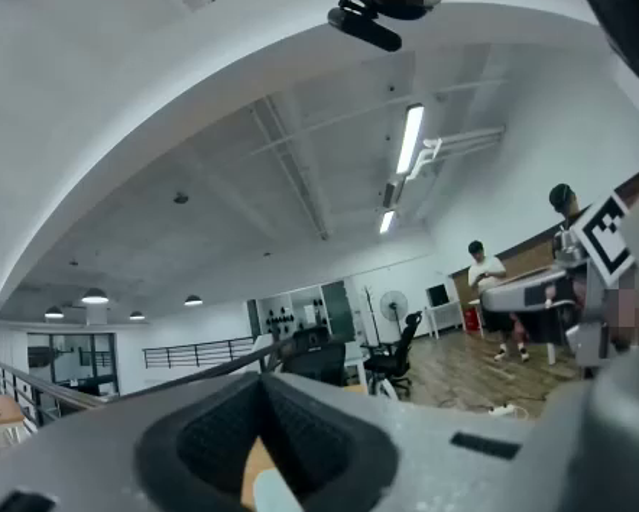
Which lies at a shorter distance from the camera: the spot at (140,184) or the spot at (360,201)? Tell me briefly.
Closer: the spot at (140,184)
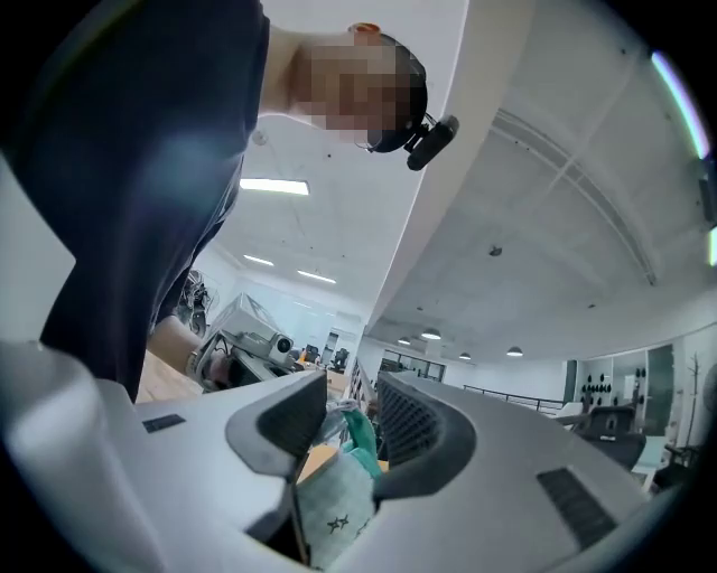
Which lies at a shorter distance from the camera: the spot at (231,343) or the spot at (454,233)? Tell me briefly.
Closer: the spot at (231,343)
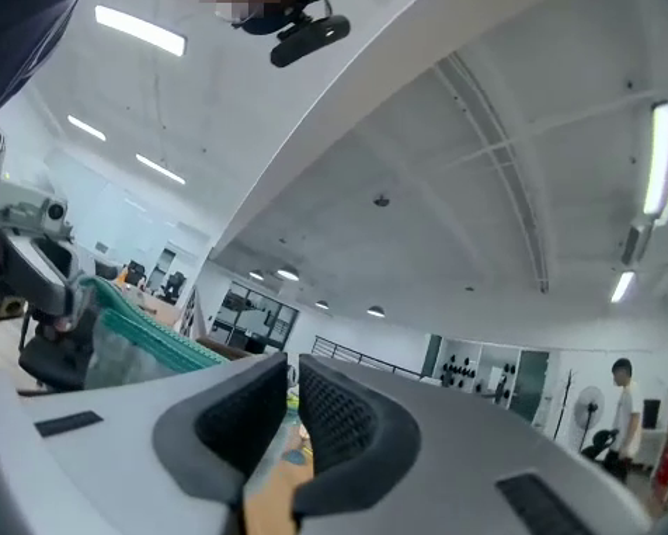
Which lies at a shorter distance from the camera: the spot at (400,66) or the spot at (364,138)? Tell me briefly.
Closer: the spot at (400,66)
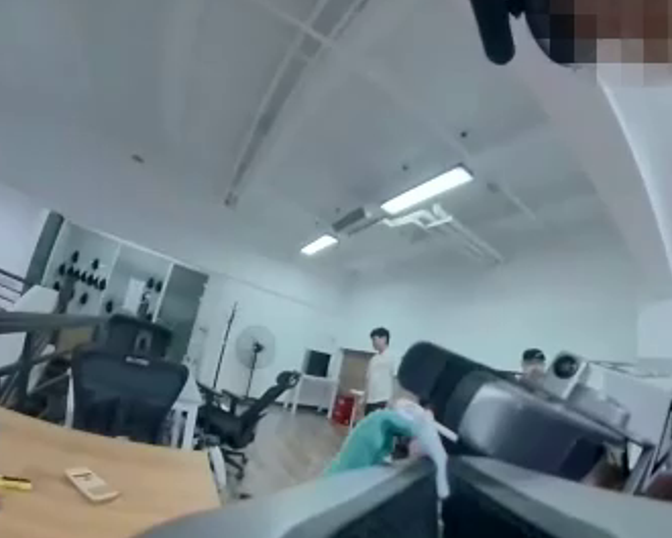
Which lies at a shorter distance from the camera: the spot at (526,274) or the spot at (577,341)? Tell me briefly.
Closer: the spot at (577,341)
